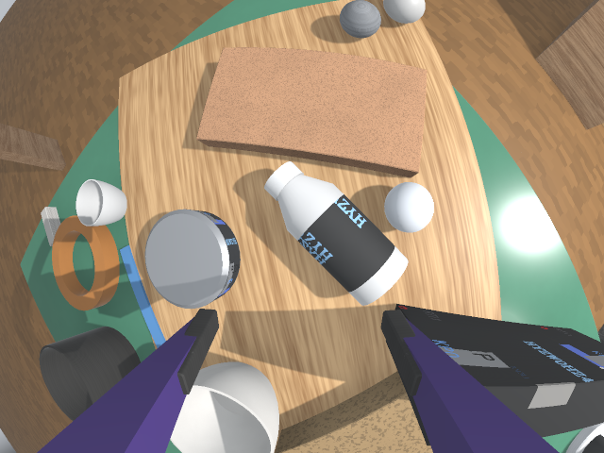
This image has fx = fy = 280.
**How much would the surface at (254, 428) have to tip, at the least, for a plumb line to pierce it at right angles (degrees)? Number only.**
71

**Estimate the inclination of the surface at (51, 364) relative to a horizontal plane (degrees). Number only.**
88

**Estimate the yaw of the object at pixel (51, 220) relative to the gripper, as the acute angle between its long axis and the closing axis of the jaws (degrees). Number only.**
58

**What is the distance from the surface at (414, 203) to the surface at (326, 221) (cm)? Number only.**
6.6

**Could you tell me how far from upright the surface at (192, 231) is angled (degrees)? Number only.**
90

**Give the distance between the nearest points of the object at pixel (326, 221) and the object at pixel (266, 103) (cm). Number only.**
1.0

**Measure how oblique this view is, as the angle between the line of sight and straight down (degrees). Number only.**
7

